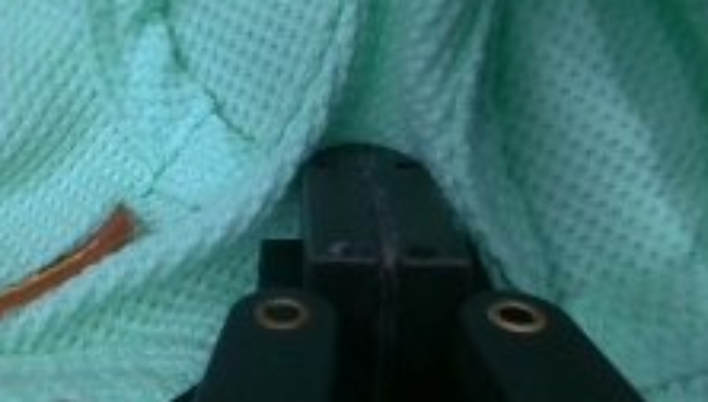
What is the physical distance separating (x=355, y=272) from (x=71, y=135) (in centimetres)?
7.0

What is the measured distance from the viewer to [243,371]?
6.0 cm

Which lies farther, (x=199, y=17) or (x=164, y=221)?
(x=199, y=17)

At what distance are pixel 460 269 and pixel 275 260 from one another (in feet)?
0.076

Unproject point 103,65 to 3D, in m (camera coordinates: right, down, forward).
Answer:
(-0.045, -0.024, 0.120)

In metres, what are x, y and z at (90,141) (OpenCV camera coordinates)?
(-0.046, -0.010, 0.118)

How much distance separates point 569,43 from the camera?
100 millimetres

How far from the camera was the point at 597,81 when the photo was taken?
0.100 meters

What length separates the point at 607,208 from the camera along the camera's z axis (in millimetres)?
96

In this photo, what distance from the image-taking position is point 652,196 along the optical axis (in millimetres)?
96

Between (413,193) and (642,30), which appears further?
(642,30)

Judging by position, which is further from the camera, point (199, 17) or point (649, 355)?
point (199, 17)

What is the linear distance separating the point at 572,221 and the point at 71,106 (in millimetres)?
85

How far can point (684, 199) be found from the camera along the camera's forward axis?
9.6 cm

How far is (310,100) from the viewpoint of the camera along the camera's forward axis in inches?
3.75

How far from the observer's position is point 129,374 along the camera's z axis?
3.50 inches

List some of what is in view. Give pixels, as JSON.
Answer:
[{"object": "small brown tag", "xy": [39, 275]}]
